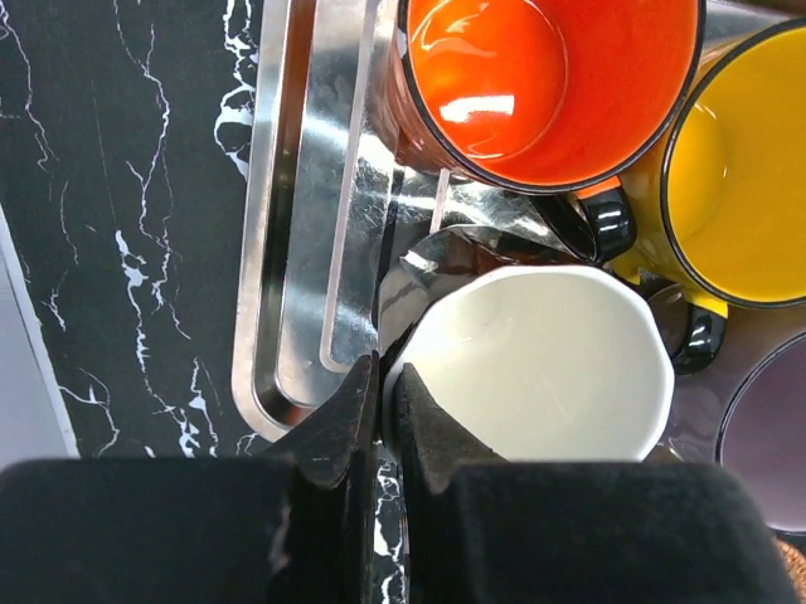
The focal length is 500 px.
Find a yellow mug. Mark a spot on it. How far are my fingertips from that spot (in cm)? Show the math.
Where the fingertips would meet: at (387, 367), depth ≈ 14.9 cm
Yellow mug: at (714, 191), depth ≈ 22.8 cm
Ahead = object depth - fingertip depth = 22.8 - 14.9 = 7.9 cm
Right of the fingertips ≈ 15.1 cm
Down from the fingertips ≈ -7.2 cm
Straight-line distance = sqrt(ahead^2 + right^2 + down^2) = sqrt(7.9^2 + 15.1^2 + (-7.2)^2) = 18.5 cm
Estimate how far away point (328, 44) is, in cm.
20.9
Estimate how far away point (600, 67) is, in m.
0.18
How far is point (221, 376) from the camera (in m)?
0.25
